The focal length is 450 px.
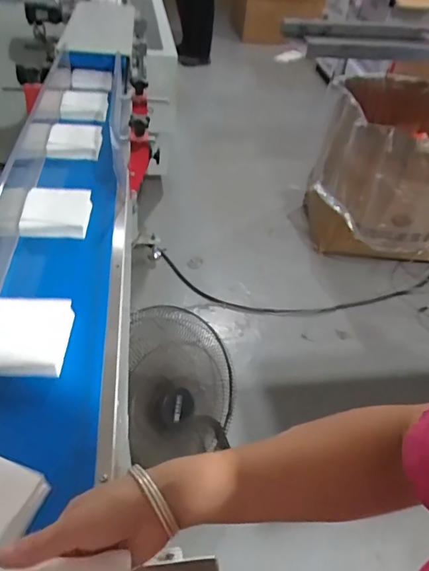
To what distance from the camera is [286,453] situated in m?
0.366

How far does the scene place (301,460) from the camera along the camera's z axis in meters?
0.362

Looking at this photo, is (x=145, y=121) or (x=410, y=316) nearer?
(x=145, y=121)

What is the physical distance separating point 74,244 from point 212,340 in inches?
23.83

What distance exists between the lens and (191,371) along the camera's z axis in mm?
1333

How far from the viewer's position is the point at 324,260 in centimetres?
203.7

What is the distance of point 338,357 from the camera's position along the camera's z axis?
1.705 metres

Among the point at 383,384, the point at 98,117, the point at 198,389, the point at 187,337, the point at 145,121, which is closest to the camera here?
the point at 145,121

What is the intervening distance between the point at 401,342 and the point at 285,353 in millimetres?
488

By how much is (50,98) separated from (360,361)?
133.8 cm

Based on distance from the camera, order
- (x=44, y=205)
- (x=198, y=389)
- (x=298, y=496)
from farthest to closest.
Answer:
(x=198, y=389) > (x=44, y=205) > (x=298, y=496)

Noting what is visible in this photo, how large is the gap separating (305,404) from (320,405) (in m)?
0.050

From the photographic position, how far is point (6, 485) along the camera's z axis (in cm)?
42.3

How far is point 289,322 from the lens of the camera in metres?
1.772

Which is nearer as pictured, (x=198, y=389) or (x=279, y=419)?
(x=198, y=389)

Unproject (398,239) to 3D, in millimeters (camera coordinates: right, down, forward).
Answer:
(803, -201, 1975)

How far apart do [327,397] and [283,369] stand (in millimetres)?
181

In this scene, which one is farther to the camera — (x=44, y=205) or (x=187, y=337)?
(x=187, y=337)

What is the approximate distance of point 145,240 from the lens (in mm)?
1980

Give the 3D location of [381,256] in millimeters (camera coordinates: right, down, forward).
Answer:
(764, -132, 2065)

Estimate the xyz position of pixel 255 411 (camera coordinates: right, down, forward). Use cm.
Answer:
(14.4, 44.7, 160.2)

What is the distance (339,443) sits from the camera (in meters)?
0.366

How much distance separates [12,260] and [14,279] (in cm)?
3.6
